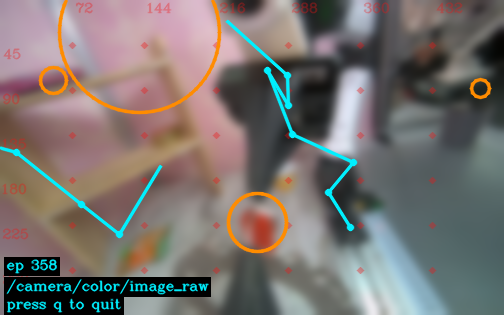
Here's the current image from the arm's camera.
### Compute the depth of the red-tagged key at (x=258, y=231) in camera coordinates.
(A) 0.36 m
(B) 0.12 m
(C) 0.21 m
B

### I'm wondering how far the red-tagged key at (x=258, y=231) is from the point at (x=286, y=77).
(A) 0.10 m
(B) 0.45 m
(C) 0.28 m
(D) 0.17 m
A

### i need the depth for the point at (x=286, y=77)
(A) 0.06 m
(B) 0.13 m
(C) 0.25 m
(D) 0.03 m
B

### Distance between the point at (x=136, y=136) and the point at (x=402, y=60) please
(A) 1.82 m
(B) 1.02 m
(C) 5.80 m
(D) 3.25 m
B

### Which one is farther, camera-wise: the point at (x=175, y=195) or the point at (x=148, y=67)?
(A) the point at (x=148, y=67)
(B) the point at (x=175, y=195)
B

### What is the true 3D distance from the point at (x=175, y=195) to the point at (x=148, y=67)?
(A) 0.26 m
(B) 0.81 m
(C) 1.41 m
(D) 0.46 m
D

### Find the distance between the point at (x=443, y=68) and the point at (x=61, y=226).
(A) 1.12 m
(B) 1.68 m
B

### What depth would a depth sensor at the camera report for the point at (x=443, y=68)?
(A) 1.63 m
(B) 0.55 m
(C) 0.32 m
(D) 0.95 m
D

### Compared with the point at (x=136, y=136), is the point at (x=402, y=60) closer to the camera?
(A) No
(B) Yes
B

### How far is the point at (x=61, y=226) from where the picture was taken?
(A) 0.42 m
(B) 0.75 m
A

